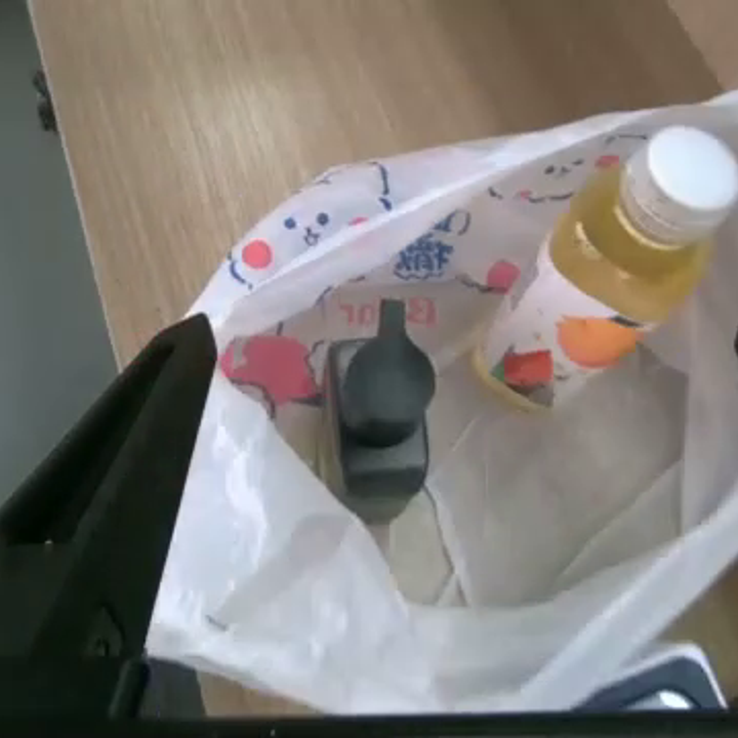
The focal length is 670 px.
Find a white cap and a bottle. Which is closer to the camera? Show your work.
White cap: pixel (679, 193), depth ≈ 23.4 cm
Bottle: pixel (624, 249), depth ≈ 26.1 cm
Comparison: 23.4 < 26.1
Answer: white cap
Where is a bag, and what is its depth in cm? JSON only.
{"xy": [620, 493], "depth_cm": 37.5}
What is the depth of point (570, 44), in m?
0.516
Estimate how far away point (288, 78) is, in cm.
45.4
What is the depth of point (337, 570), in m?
0.225
